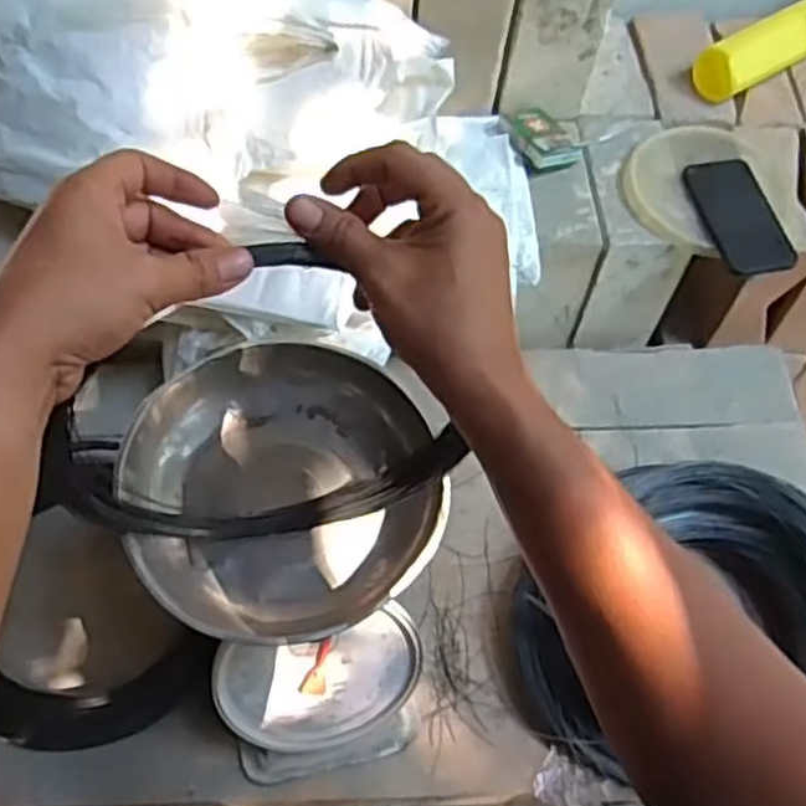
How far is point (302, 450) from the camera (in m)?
0.621
